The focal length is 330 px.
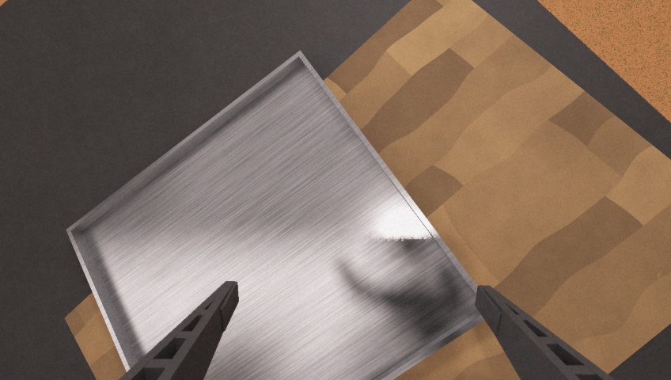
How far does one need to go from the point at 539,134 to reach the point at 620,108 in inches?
2.02

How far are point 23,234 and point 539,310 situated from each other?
16.42 inches

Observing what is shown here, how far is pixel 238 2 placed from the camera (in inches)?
11.41

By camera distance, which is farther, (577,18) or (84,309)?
(577,18)

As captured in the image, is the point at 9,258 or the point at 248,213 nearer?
the point at 248,213

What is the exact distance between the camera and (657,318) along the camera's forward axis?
0.194 meters

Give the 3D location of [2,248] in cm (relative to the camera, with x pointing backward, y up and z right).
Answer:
(-30.1, -5.2, -30.0)

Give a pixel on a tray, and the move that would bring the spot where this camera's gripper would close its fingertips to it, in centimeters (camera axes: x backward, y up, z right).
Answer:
(284, 243), offset (-11.1, 0.2, -4.6)

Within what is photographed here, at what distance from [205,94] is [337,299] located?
0.199 meters

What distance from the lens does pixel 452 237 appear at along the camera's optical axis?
22.4 cm

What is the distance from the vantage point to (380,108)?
0.248 metres

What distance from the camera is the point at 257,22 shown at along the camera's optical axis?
28.3 centimetres

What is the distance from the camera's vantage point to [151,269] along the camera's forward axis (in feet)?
0.863

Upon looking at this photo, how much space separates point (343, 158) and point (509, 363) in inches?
6.68

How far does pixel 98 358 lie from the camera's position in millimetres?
264

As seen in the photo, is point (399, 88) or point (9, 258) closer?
point (399, 88)

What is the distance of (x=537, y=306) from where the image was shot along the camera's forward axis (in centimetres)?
20.8

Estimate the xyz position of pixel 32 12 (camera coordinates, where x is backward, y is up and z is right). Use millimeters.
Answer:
(-340, 181, -309)
